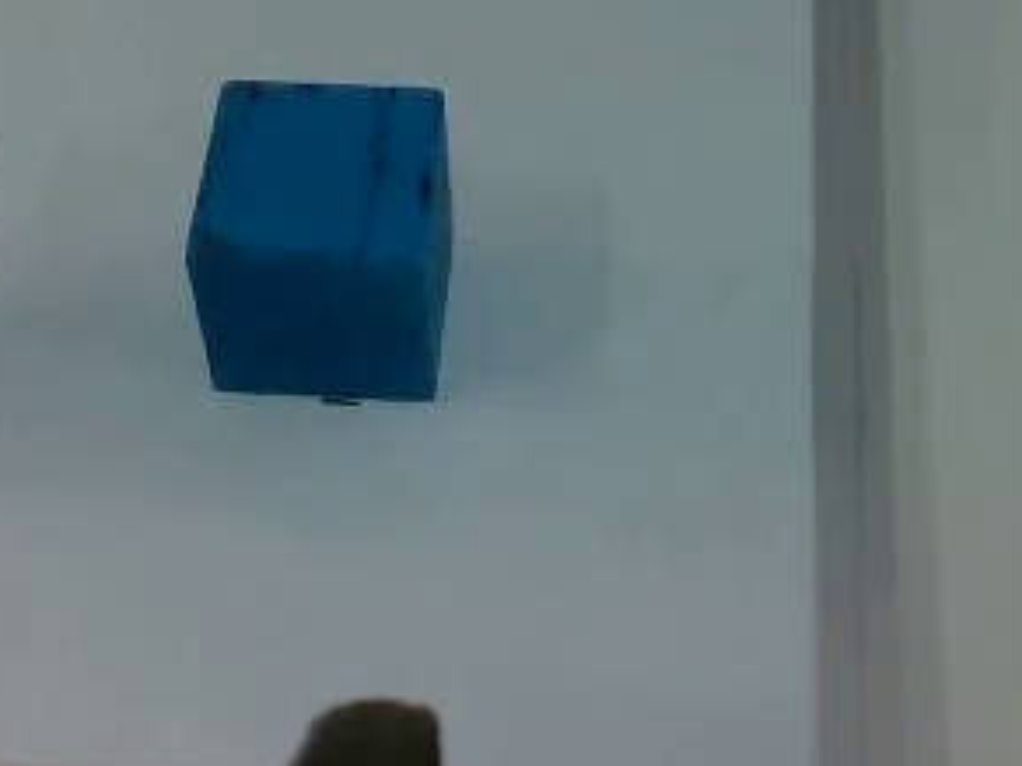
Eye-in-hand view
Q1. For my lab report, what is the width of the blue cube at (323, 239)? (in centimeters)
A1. 5.5

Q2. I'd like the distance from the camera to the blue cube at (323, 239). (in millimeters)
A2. 436

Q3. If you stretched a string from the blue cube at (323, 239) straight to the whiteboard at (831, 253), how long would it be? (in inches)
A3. 5.2

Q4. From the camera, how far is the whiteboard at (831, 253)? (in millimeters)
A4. 502

